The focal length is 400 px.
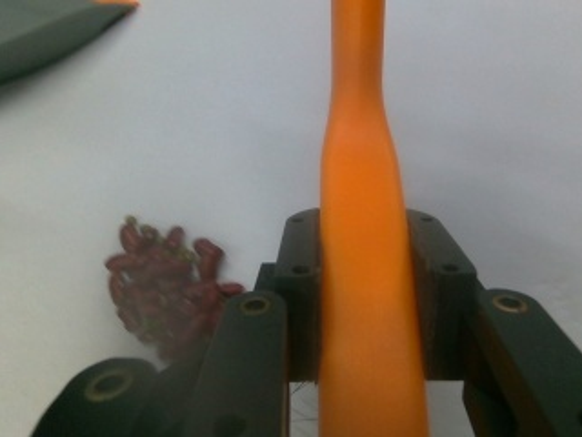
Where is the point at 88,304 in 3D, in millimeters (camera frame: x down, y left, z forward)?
(38, 88, 181)

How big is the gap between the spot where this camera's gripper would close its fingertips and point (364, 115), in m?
0.037

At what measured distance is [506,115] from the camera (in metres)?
0.188

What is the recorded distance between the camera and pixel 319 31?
247mm

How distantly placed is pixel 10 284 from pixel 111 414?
0.175 m

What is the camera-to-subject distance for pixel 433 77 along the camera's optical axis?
0.690 feet

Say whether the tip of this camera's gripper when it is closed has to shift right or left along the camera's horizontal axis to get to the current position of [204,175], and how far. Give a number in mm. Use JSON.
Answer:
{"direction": "left", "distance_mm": 62}

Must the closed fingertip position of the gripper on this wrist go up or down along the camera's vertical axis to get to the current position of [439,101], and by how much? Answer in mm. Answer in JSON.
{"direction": "up", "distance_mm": 68}

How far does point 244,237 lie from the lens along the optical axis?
182mm

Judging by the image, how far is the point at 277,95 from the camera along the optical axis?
0.740 feet

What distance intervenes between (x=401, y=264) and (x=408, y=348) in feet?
0.051

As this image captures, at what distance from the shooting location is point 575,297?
14.1cm

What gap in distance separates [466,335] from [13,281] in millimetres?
205

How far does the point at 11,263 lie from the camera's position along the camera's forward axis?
0.659 feet

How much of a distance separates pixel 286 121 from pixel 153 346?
0.416ft

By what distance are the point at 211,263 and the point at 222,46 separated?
0.502 feet

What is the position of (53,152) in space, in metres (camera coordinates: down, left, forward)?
(-0.038, 0.134, 0.236)

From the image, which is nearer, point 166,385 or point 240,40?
point 166,385

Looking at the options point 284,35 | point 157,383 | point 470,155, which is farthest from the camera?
point 284,35

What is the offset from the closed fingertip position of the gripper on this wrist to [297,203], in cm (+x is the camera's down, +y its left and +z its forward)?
(-1.4, 1.5, 7.5)

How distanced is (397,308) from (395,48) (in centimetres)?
19.8

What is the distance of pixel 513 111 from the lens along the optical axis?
18.9 cm

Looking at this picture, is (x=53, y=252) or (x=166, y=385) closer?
(x=166, y=385)

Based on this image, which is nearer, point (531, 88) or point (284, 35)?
point (531, 88)

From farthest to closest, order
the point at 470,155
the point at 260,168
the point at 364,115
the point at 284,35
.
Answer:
the point at 284,35 > the point at 260,168 > the point at 470,155 > the point at 364,115

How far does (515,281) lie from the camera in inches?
5.83

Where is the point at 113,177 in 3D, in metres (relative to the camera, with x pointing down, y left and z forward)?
(-0.022, 0.093, 0.217)
